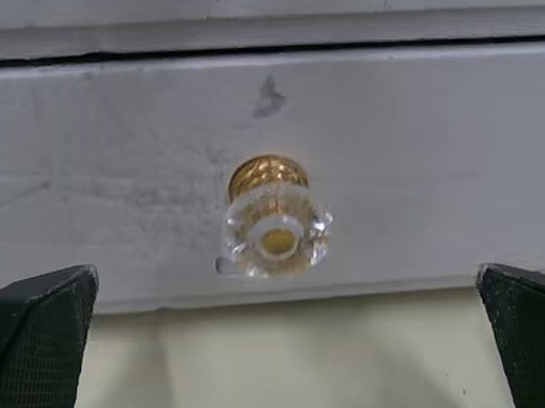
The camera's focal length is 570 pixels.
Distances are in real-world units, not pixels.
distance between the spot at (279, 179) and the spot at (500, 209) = 5 cm
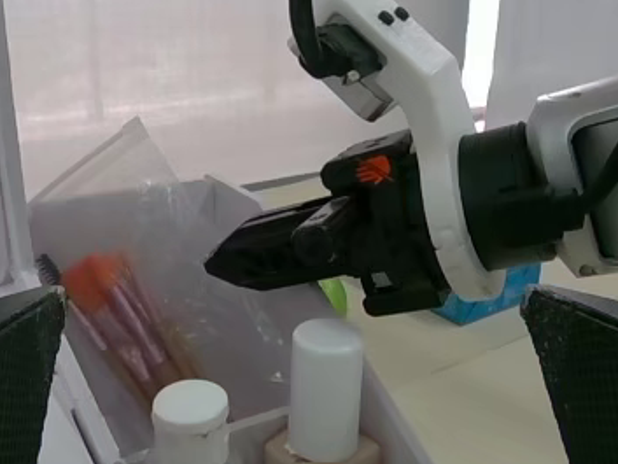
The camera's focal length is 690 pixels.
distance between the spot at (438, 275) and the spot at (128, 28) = 61 cm
